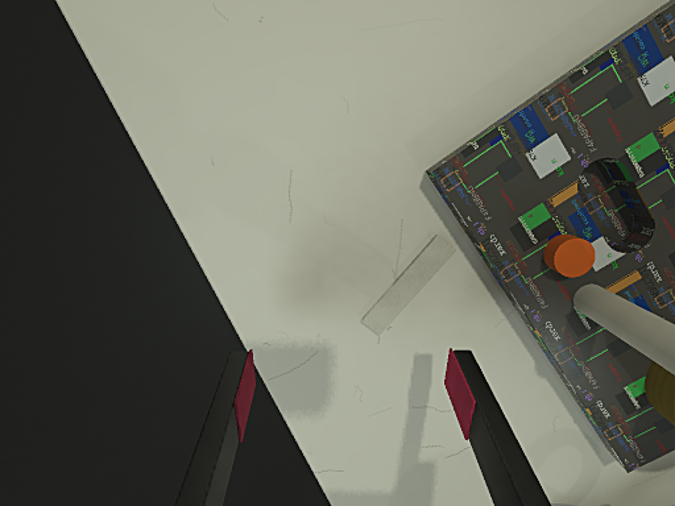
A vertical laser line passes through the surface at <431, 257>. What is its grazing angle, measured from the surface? Roughly 89 degrees
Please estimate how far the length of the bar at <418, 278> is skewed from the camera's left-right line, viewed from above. Roughly 51 degrees
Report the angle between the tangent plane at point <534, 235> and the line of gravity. Roughly 90 degrees
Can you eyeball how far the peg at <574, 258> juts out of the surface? Roughly 1.0 cm
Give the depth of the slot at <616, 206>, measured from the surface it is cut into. Roughly 1.6 cm
